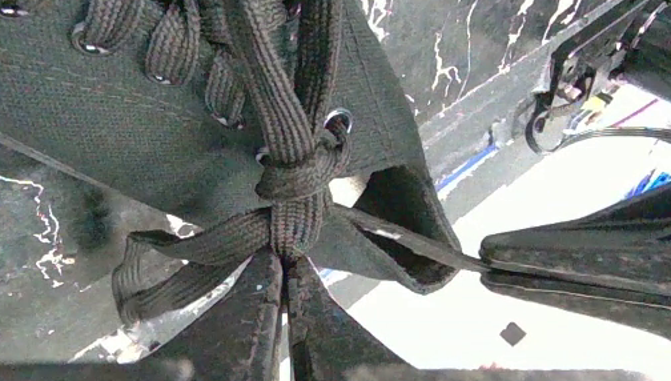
Taking depth into account, pixel (285, 248) and pixel (16, 185) are 8.0 centimetres apart.
The depth of pixel (308, 211) is 12.9 centimetres.
When pixel (16, 185) and pixel (494, 133) are compared by camera distance, the farther is pixel (494, 133).
Compared with pixel (438, 115), pixel (388, 319) is farther from the lens by 13.6 centimetres.
